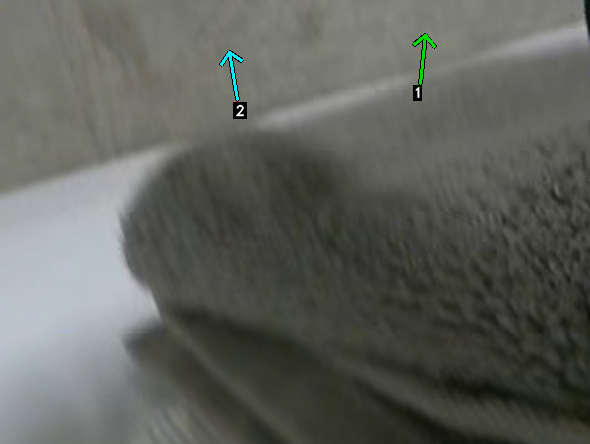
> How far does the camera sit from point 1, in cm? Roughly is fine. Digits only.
75
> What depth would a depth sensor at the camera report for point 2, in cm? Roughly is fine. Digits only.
67
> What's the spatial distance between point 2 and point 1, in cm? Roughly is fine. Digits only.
22
